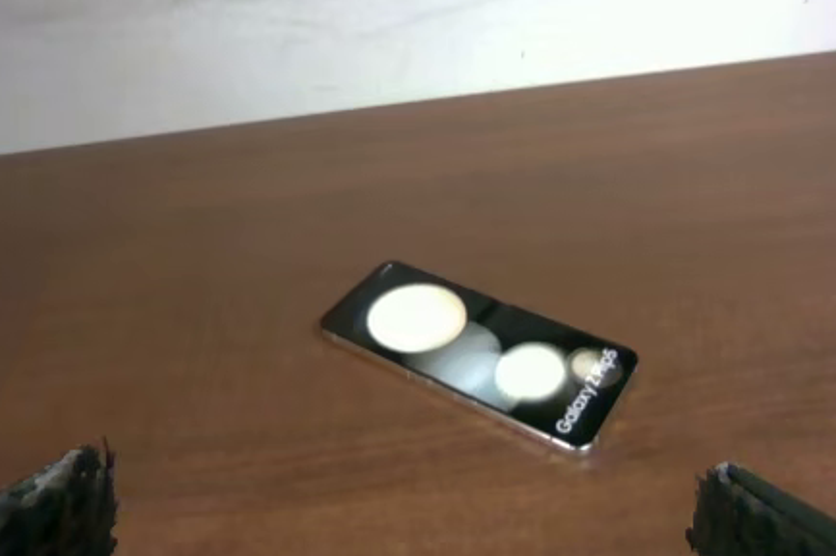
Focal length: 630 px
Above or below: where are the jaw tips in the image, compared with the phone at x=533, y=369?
Below
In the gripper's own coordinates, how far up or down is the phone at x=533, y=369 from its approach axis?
Down by 11.1 cm
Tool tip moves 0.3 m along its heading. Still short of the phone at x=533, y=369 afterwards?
No
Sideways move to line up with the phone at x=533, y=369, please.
Right by 6.0 cm
